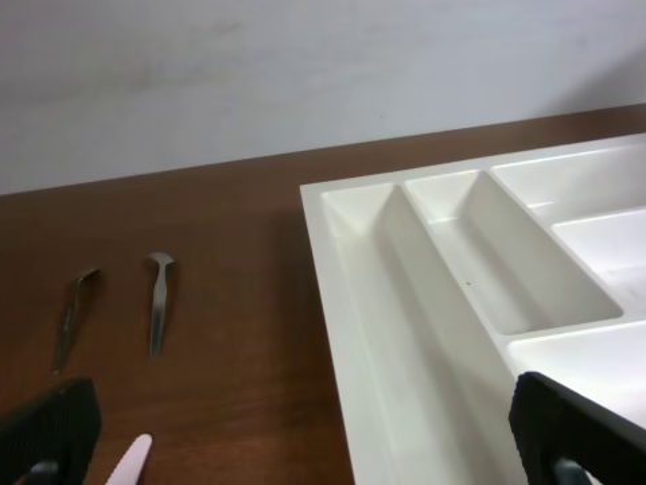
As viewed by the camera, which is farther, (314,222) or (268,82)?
(268,82)

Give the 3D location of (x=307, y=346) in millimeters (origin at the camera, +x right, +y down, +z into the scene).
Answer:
(-12, 76, 319)

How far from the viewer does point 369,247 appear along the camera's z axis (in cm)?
41.6

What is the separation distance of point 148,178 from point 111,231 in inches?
4.96

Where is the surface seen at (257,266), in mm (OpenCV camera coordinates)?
(-60, 22, 402)

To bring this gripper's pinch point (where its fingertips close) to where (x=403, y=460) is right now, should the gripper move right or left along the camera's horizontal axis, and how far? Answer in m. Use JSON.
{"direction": "right", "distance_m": 0.050}

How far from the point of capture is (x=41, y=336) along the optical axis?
1.150 ft

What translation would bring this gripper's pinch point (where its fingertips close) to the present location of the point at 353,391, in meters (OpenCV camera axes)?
(0.020, 0.044, 0.134)

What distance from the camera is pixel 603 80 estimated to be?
1.995 ft

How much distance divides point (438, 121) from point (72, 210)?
0.495m

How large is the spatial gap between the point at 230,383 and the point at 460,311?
0.163 metres

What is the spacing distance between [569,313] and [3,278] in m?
0.506

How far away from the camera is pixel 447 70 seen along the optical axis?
1.885 ft

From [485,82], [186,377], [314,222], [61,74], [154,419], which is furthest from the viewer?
[485,82]

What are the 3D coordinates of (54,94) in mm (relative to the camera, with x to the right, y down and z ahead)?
(-329, -180, 520)

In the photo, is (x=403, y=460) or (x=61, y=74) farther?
(x=61, y=74)

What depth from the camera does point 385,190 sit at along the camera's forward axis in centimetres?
40.0

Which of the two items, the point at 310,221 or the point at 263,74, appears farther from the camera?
the point at 263,74

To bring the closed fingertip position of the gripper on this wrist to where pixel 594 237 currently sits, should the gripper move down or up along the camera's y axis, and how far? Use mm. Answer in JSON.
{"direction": "up", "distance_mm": 38}

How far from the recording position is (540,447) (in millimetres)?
86

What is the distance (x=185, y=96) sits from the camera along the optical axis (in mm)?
545

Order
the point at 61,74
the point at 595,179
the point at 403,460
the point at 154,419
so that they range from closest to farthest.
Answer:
1. the point at 403,460
2. the point at 154,419
3. the point at 595,179
4. the point at 61,74

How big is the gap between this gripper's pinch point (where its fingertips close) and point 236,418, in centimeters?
20.3

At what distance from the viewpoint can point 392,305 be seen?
352mm

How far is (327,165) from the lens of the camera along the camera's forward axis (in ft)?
1.857

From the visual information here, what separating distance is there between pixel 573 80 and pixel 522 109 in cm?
7.4

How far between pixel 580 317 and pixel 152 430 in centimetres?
29.4
